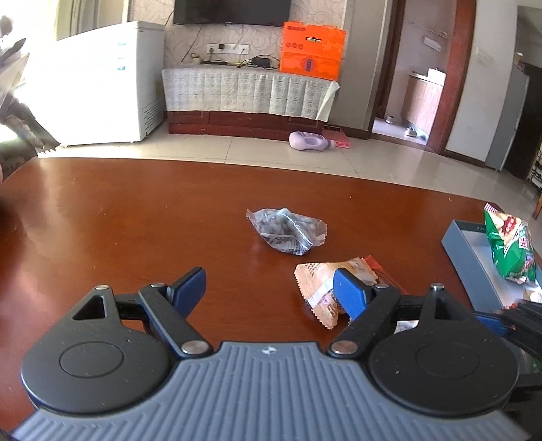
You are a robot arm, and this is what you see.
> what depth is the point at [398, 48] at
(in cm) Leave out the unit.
264
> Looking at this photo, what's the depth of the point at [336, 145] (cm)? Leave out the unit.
187
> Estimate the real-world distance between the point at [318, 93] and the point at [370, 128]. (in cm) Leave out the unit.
82
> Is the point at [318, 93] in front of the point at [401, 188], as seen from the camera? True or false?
false
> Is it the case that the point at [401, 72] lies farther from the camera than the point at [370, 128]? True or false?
true
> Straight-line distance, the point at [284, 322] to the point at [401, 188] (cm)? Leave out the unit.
36
